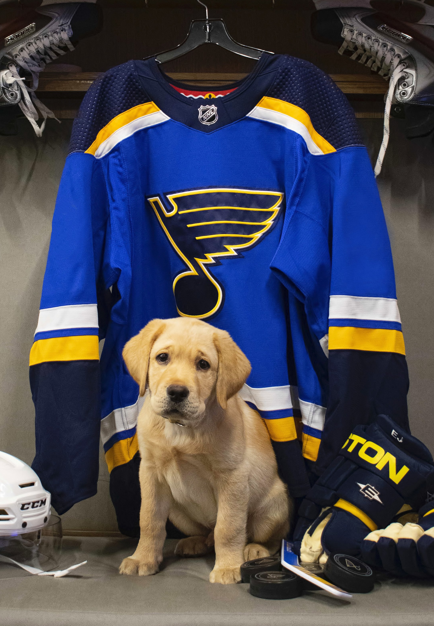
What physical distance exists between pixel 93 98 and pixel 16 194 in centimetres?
42

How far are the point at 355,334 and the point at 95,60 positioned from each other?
3.48 feet

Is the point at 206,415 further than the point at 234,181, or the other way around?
the point at 234,181

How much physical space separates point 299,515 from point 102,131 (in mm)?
960

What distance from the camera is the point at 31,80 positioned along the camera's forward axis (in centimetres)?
157

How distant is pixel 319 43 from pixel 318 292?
0.78 metres

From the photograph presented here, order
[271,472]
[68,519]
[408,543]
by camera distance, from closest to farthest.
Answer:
[408,543], [271,472], [68,519]

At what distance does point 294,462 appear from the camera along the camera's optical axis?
1.36 m

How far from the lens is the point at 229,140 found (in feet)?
4.63

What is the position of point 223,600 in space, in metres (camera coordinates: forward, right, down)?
(1.07, 0.01, 0.49)

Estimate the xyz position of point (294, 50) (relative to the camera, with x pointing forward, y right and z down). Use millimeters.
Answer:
(1709, 217, -734)

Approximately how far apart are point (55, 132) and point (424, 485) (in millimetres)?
1270

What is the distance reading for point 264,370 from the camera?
4.54ft

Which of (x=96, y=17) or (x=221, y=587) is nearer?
(x=221, y=587)

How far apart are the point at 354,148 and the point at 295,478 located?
742 millimetres

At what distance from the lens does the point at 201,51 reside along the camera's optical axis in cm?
170

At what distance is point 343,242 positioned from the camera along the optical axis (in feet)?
4.44

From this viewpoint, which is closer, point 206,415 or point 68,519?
point 206,415

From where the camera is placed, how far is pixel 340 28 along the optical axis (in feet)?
4.98

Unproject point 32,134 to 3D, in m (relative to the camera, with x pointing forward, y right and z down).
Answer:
(1.68, -0.51, -0.49)

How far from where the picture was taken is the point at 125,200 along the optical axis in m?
1.41

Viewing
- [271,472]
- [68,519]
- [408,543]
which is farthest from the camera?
[68,519]

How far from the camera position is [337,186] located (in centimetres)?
138
